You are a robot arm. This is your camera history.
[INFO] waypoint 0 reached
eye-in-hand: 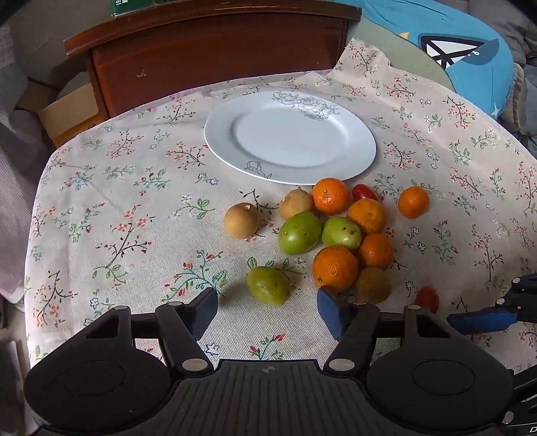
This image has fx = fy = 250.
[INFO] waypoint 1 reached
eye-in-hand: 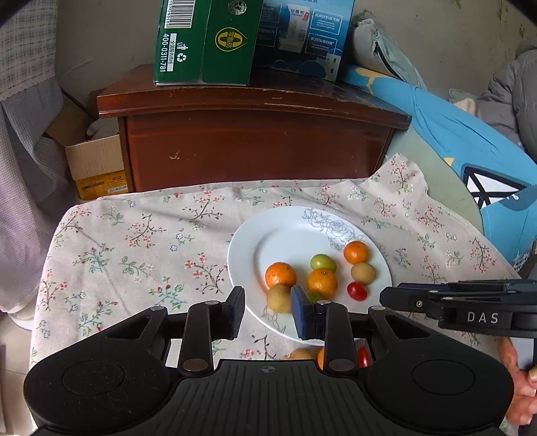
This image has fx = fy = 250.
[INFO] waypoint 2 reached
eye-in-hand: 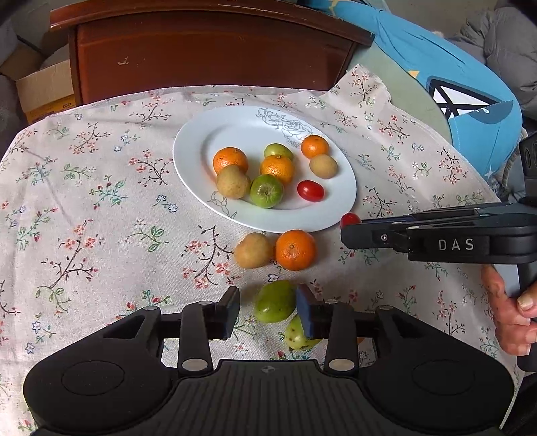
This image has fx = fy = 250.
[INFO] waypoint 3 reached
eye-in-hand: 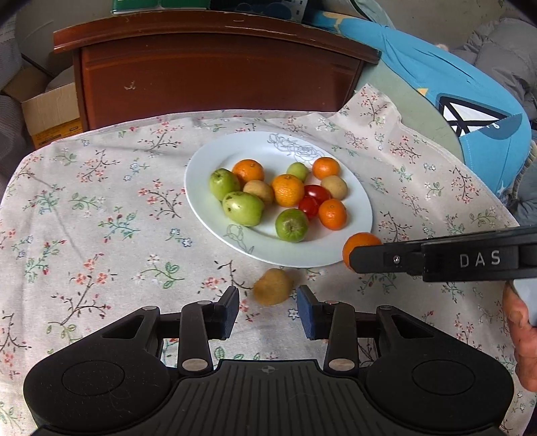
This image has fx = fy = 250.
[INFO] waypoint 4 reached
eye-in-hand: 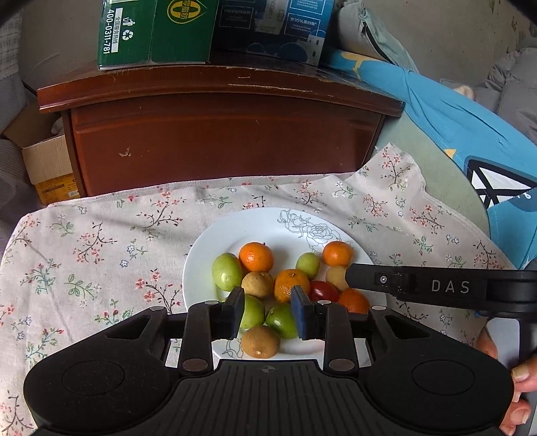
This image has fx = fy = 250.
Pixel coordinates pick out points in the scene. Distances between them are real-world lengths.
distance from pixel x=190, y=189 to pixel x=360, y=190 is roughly 0.27 m
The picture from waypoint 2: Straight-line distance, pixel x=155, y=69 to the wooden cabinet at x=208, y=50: 0.08 m.
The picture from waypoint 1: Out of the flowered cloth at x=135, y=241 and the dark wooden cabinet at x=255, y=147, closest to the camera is the flowered cloth.
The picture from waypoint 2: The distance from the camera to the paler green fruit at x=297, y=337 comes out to 0.16 m.
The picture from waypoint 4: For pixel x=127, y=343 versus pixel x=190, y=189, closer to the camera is pixel x=127, y=343.
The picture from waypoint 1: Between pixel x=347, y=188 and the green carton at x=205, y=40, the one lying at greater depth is pixel x=347, y=188.
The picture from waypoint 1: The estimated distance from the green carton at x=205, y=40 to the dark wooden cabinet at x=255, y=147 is 0.17 m.
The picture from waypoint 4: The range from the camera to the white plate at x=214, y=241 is 0.25 m.
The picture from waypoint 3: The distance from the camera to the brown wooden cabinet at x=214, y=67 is 0.27 m.
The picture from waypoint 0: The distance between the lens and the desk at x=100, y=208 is 0.21 m.
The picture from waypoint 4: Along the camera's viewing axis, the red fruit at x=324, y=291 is 0.22 m out.
